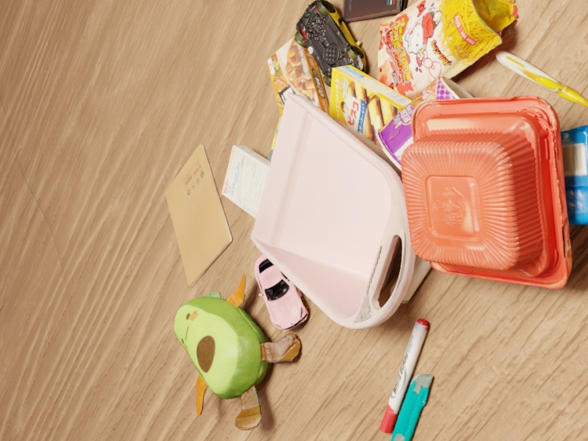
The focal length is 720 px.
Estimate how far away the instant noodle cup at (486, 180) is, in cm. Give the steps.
Endpoints: (488, 98), (488, 280)
Actual size: about 17.3 cm
Size in the image = 280 - 98 = 182 px
Depth = focal length * actual size / size in the image = 720 * 17.3 / 182 = 68.4 cm
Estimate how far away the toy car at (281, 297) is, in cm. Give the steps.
Endpoints: (264, 256), (295, 328)
Actual size: about 11.2 cm
Size in the image = sqrt((295 - 264)^2 + (328 - 256)^2) = 78 px
Depth = focal length * actual size / size in the image = 720 * 11.2 / 78 = 103.4 cm
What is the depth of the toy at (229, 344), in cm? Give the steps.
Endpoints: (244, 276), (244, 429)
Actual size: about 22.9 cm
Size in the image = 429 - 276 = 153 px
Depth = focal length * actual size / size in the image = 720 * 22.9 / 153 = 107.8 cm
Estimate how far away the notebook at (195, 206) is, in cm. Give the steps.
Endpoints: (201, 144), (189, 285)
Actual size: about 24.8 cm
Size in the image = sqrt((201 - 189)^2 + (285 - 144)^2) = 142 px
Depth = focal length * actual size / size in the image = 720 * 24.8 / 142 = 125.7 cm
